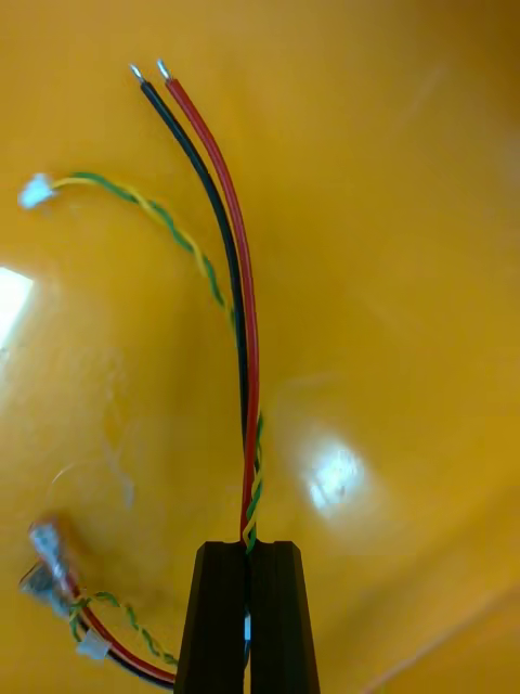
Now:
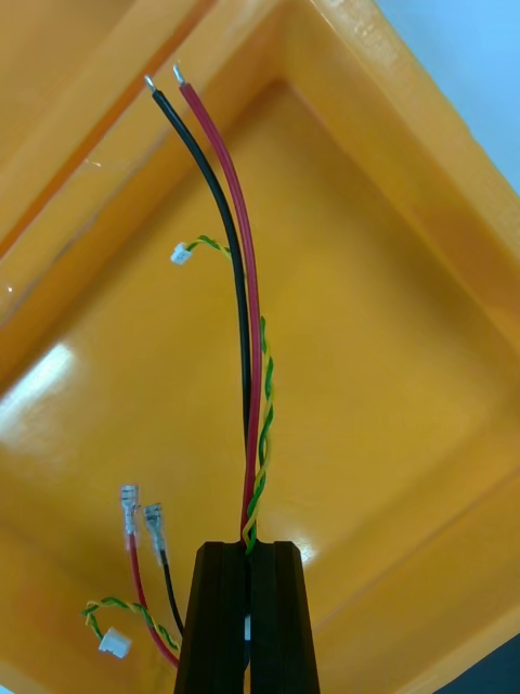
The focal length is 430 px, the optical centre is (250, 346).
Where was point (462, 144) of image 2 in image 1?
out of view
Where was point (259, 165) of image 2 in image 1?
out of view
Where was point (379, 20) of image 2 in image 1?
out of view
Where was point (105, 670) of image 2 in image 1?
out of view
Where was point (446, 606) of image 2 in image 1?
out of view
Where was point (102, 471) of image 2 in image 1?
out of view
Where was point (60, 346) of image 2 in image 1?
out of view
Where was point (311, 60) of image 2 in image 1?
out of view
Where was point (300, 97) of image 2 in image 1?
out of view
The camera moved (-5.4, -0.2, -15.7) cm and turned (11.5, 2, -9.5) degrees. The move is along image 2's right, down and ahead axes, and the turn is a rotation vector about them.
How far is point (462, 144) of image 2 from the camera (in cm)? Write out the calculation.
Same point in image 1: out of view, so can't triangulate
Depth: about 16.2 cm
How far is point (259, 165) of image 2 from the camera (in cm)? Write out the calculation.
Same point in image 1: out of view, so can't triangulate
Depth: about 21.8 cm
